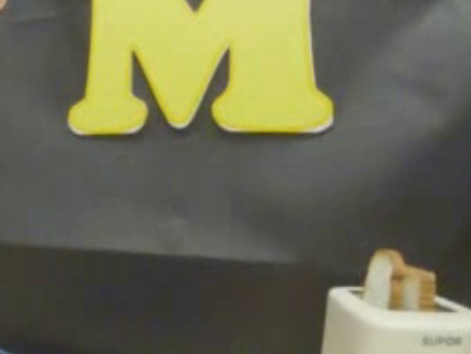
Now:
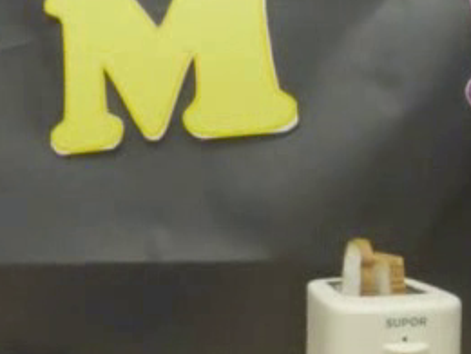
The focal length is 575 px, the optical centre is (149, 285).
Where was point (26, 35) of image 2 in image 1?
[51, 8]
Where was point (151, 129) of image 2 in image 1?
[177, 117]
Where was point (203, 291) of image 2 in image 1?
[216, 288]
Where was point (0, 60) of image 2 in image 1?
[21, 32]
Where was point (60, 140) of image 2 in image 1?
[78, 120]
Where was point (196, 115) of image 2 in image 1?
[226, 106]
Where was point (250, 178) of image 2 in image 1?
[276, 177]
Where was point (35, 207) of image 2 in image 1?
[45, 187]
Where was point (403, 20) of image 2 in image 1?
[448, 32]
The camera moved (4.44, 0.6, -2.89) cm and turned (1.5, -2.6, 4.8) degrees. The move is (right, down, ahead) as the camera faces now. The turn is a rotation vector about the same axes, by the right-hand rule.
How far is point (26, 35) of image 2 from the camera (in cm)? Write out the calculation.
In image 1: (51, 8)
Lens distortion: too large to triangulate
Estimated depth: about 81.1 cm
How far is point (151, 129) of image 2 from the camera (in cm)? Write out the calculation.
In image 1: (177, 117)
Lens distortion: too large to triangulate
Estimated depth: about 73.6 cm
